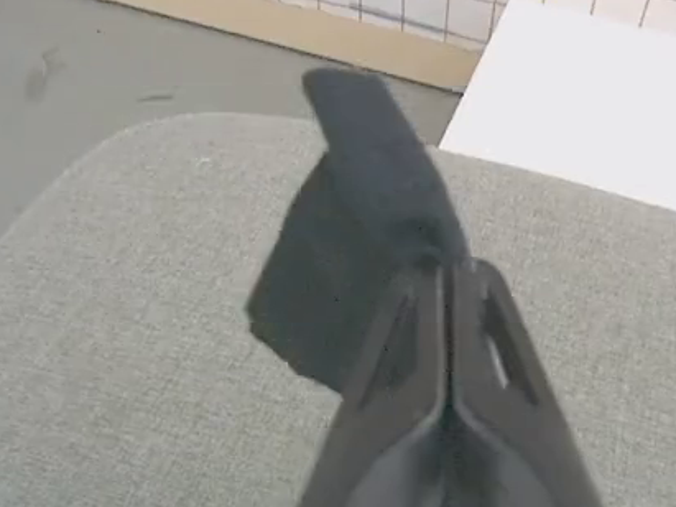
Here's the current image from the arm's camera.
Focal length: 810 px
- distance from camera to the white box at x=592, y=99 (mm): 712
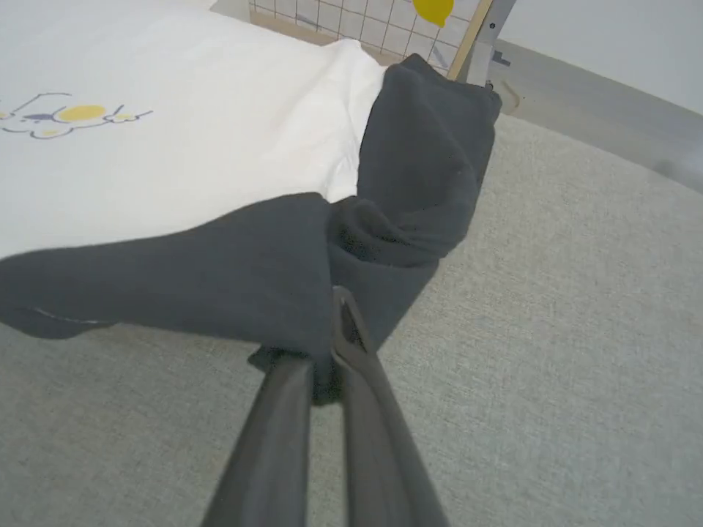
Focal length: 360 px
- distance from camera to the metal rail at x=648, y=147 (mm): 894
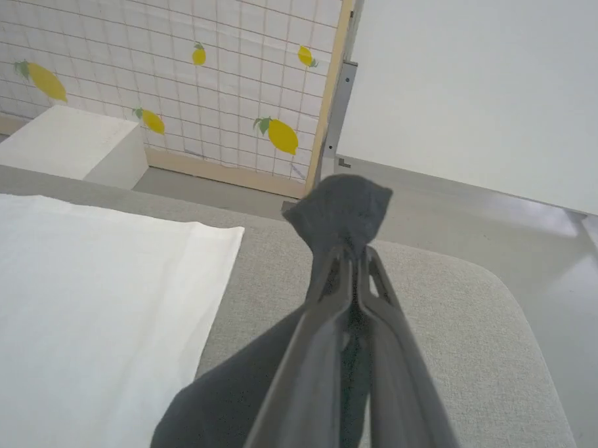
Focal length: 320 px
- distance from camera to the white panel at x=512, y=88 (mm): 823
